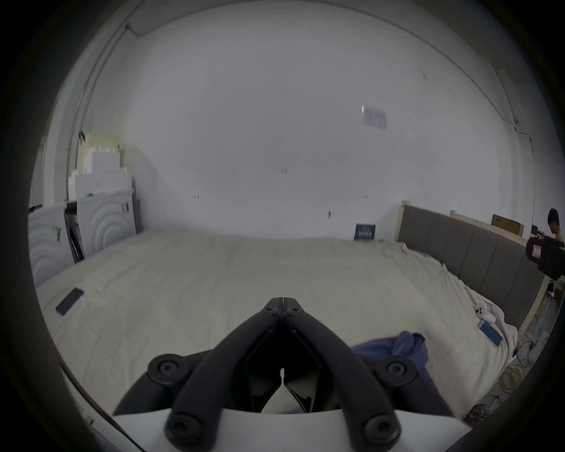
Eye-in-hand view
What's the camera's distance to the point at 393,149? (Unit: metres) 1.027 metres, roughly.
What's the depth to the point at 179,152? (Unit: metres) It's about 1.031 metres away.
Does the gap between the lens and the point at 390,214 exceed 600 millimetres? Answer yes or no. yes
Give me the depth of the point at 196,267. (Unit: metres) The point at 196,267 sits about 0.642 metres away.
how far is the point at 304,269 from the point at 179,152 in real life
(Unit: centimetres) approx 120.4 centimetres
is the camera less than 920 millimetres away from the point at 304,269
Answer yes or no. yes
